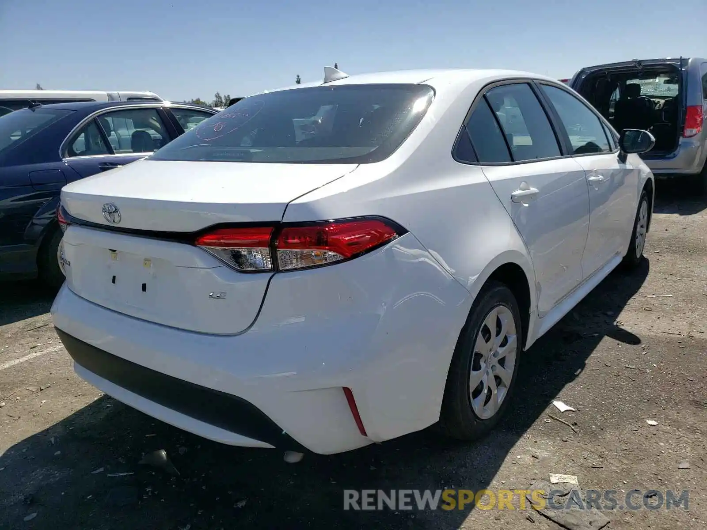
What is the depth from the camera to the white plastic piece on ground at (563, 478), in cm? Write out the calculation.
Opposite edges: (549, 478), (577, 480)
True span across the view: about 11.7 cm
Span in the image = sqrt((577 - 549)^2 + (480 - 478)^2) = 28 px
Focal length: about 550 px
Depth = focal length * true span / span in the image = 550 * 11.7 / 28 = 229.8 cm
